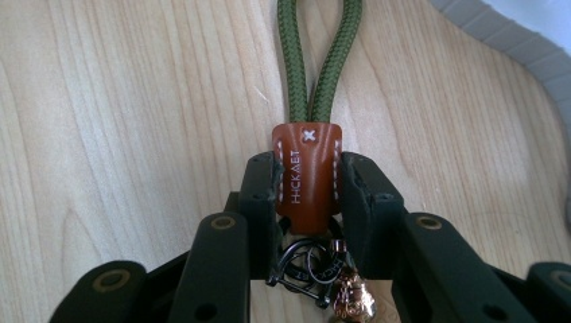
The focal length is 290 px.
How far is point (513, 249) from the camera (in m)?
0.115
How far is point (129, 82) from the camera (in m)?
0.110
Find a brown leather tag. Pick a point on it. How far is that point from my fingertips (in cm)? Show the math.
Where the fingertips would meet: at (308, 178), depth: about 11.2 cm
Brown leather tag: at (306, 140), depth: about 8.7 cm
Forward = object depth - fingertip depth = 8.7 - 11.2 = -2.5 cm
Right of the fingertips: about -0.2 cm
Down from the fingertips: about -1.3 cm
Distance = sqrt(forward^2 + right^2 + down^2) = sqrt((-2.5)^2 + (-0.2)^2 + (-1.3)^2) = 2.8 cm
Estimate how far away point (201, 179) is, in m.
0.111
